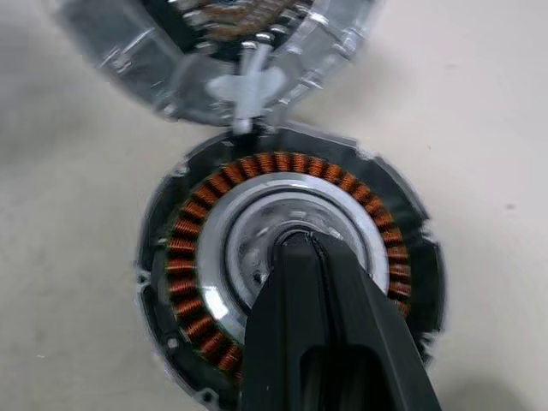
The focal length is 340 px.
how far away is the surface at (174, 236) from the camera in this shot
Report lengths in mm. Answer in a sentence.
The surface at (174, 236) appears at a camera distance of 98 mm.
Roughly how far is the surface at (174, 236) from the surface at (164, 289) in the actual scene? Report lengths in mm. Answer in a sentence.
The segment joining the surface at (174, 236) and the surface at (164, 289) has a length of 15 mm.
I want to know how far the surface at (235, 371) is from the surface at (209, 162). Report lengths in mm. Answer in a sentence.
A string stretched from the surface at (235, 371) to the surface at (209, 162) would measure 62 mm.
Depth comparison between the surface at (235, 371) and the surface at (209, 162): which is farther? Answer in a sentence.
Ranking the surface at (235, 371) and the surface at (209, 162) by depth, the farther comes out as the surface at (209, 162).
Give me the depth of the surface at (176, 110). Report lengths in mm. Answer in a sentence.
Looking through the camera, the surface at (176, 110) is about 98 mm away.
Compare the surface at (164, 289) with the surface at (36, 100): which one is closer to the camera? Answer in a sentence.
For the surface at (164, 289) versus the surface at (36, 100), closer to the camera is the surface at (164, 289).
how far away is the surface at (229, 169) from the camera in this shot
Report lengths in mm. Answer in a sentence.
The surface at (229, 169) lies at roughly 110 mm from the camera.
